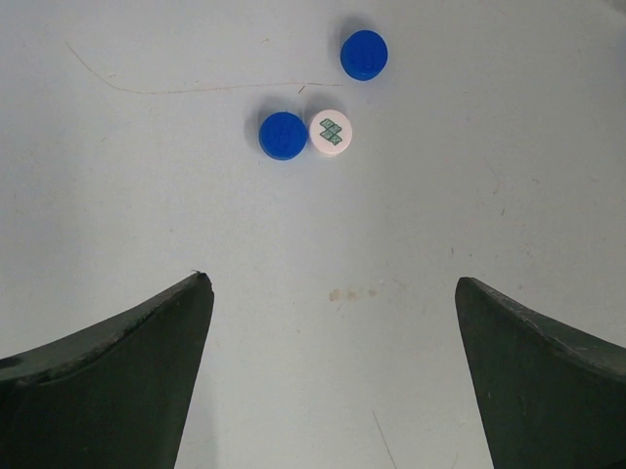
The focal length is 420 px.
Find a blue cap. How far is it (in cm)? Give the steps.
Location: (364, 54)
Endpoints: (346, 73), (382, 37)
Apparent size = √((382 - 346)² + (73 - 37)²) = 51 px
True size ≈ 3.3 cm
Depth = focal length · true size / apparent size = 420 · 3.3 / 51 = 27.2 cm
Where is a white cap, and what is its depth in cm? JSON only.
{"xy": [330, 132], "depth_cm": 27.3}
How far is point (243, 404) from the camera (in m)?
0.29
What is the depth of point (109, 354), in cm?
8.4
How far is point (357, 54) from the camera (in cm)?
27.4
